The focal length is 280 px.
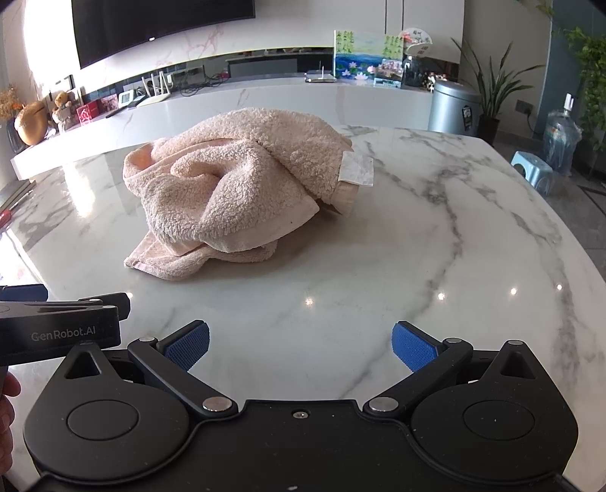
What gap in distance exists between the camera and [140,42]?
1.057 meters

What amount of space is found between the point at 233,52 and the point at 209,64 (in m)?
0.164

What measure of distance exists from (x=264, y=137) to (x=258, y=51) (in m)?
1.508

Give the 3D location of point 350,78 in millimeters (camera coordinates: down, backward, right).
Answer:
(-964, -1329, 271)

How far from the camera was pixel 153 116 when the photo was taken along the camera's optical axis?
1266 mm

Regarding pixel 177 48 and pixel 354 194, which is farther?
pixel 177 48

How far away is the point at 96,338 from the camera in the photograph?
3.80 inches

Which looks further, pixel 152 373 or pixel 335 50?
pixel 335 50

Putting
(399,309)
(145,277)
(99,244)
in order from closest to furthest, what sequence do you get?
(399,309)
(145,277)
(99,244)

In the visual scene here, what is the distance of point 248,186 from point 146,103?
5.090 ft

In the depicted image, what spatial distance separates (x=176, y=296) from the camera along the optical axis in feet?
0.657

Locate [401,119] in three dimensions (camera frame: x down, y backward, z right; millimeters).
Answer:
(-699, -1293, 521)

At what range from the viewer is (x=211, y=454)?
41 mm

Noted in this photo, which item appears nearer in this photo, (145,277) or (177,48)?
(145,277)

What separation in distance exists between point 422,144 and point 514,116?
6.028 ft

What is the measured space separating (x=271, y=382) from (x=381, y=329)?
0.257 feet

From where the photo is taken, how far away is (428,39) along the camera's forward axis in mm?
1094

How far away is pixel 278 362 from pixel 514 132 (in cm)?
225.9

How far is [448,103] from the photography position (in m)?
1.022

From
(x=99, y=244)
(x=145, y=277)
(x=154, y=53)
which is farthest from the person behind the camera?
(x=154, y=53)

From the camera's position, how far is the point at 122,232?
0.862 feet

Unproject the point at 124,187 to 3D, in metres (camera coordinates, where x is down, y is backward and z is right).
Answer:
(-0.093, -0.336, -0.251)

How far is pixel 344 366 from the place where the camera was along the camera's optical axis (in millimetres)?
160
